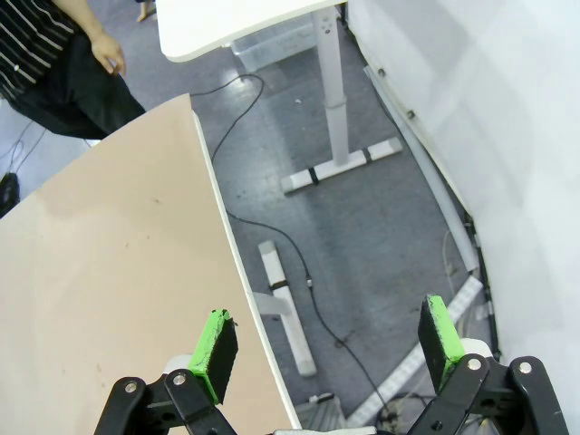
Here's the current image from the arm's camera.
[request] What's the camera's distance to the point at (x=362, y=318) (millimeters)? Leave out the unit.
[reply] 1111
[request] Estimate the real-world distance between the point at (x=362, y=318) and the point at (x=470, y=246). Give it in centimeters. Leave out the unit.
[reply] 46.9
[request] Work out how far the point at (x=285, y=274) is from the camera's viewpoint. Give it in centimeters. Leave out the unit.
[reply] 117.9
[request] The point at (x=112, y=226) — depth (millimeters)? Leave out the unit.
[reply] 382
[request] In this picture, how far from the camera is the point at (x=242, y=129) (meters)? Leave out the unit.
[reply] 1.397
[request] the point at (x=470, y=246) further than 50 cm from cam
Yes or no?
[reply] yes
